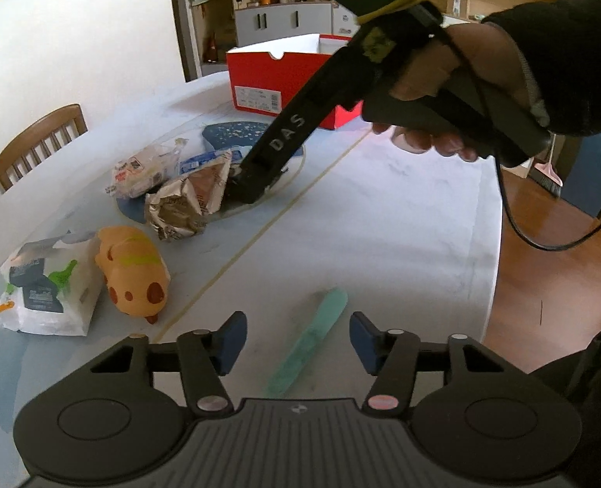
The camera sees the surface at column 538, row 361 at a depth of 801 millimeters.
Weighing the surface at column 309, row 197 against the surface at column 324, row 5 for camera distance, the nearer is the surface at column 309, row 197.
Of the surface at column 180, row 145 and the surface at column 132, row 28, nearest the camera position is the surface at column 180, row 145.
